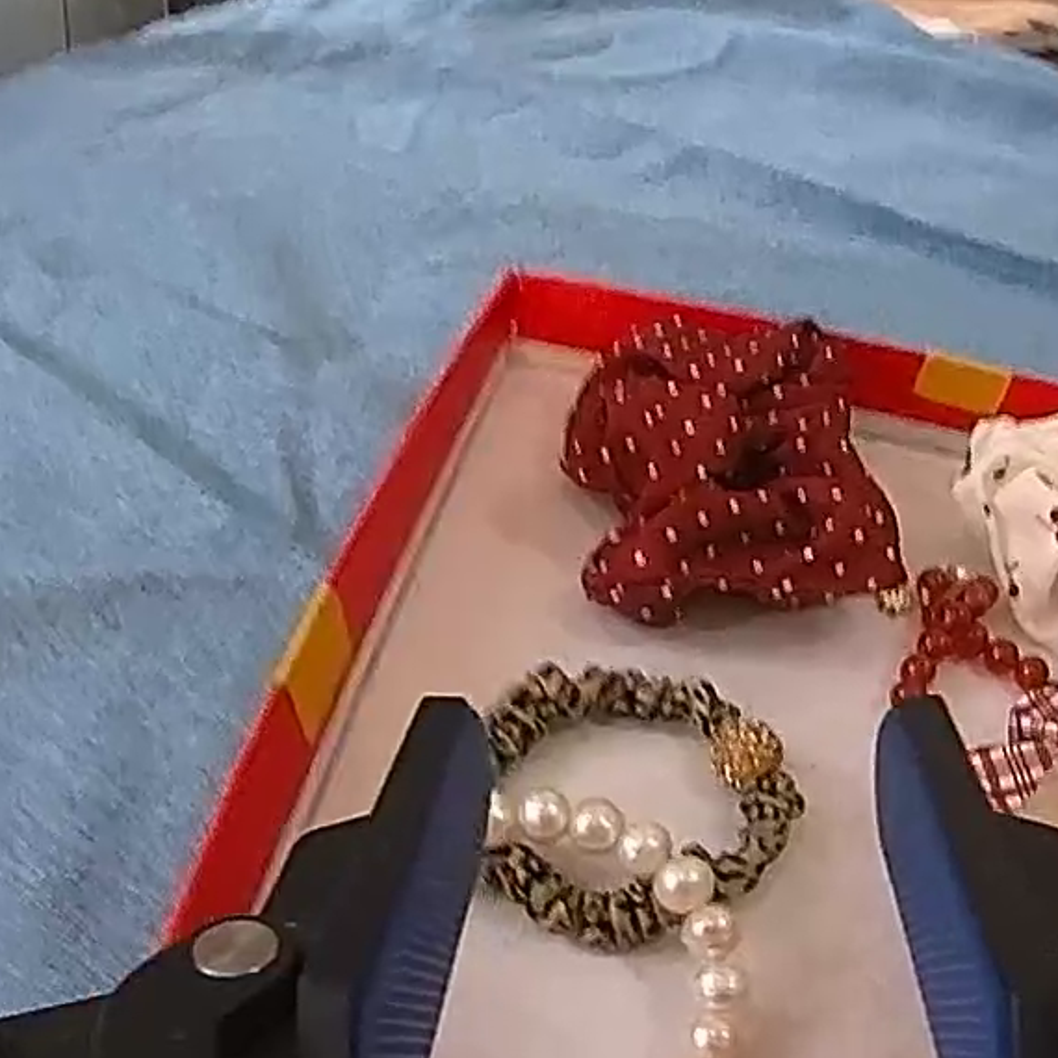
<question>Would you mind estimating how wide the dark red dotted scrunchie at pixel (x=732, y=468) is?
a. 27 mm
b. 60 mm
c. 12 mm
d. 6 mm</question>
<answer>b</answer>
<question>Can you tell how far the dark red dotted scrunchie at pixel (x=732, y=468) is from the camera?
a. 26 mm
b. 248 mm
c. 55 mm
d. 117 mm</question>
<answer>b</answer>
